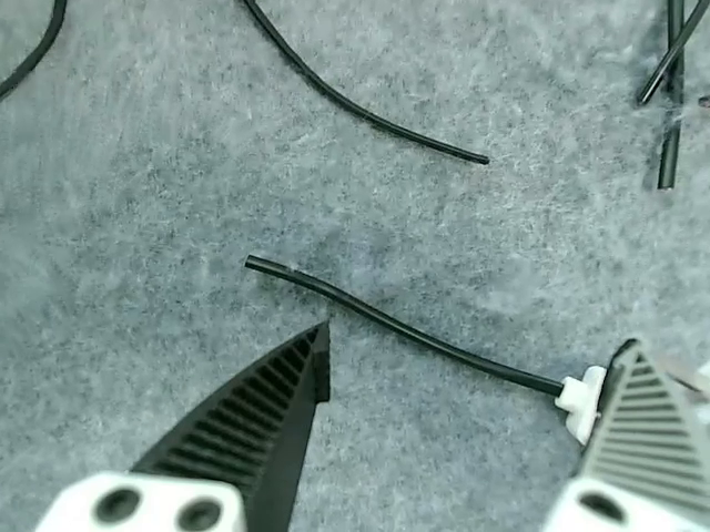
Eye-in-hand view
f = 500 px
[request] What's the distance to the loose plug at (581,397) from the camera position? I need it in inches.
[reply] 7.0
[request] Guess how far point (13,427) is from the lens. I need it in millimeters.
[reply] 208
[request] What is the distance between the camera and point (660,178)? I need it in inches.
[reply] 7.3
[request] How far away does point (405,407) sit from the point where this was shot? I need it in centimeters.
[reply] 19.5
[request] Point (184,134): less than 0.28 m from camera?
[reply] yep
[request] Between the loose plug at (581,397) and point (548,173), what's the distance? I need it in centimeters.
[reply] 8.3
